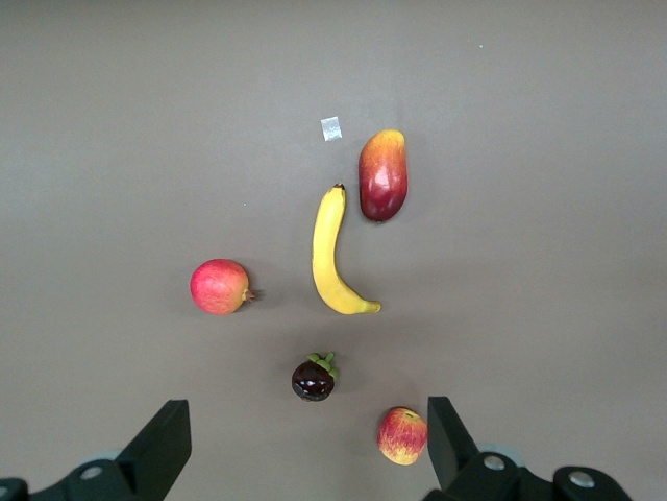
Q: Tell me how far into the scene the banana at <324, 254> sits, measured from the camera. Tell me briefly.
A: Depth: 0.552 metres.
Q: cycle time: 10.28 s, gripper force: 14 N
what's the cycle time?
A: The cycle time is 10.28 s.
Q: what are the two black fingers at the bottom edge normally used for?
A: They are gripper fingers used for grasping and holding objects.
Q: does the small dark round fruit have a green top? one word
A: Yes
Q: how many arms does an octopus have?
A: An octopus has eight arms.
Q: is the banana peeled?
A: No, the banana still has its peel on.
